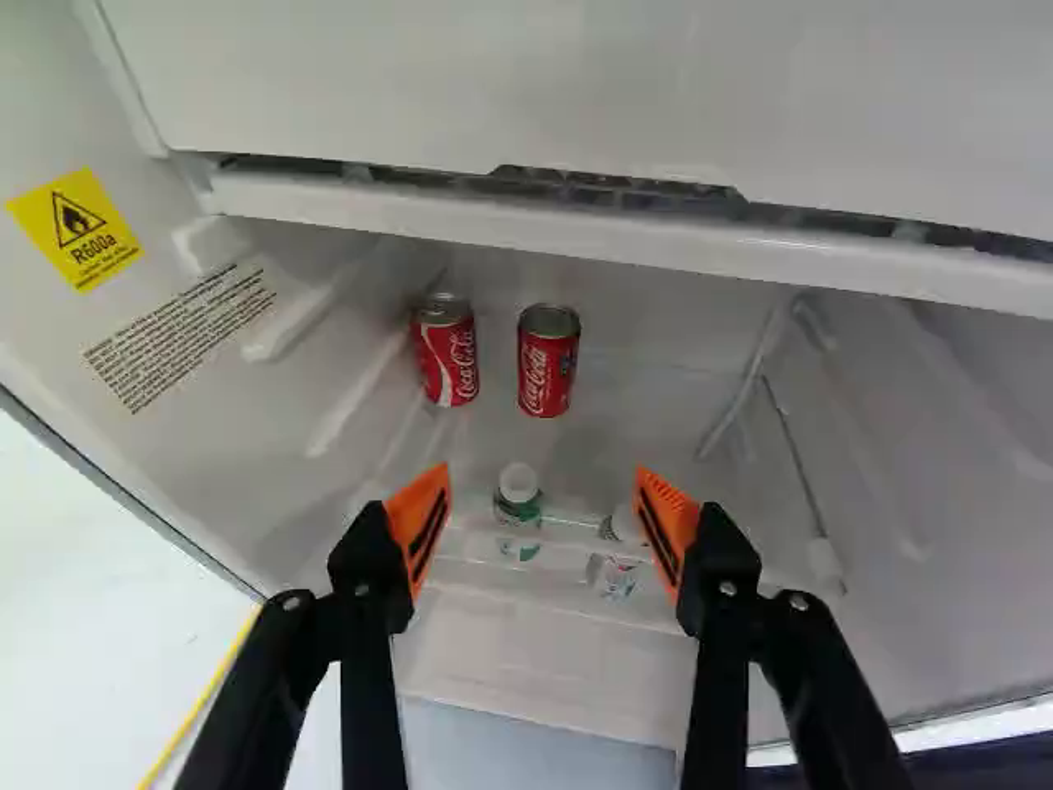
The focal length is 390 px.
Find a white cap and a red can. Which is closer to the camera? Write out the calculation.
White cap: at (517, 484), depth ≈ 39.2 cm
Red can: at (550, 328), depth ≈ 35.1 cm
Comparison: 35.1 < 39.2
Closer: red can
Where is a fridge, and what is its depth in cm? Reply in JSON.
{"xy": [783, 213], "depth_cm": 13.6}
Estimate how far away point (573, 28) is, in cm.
10.0
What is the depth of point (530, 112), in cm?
11.6
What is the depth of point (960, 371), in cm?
22.4
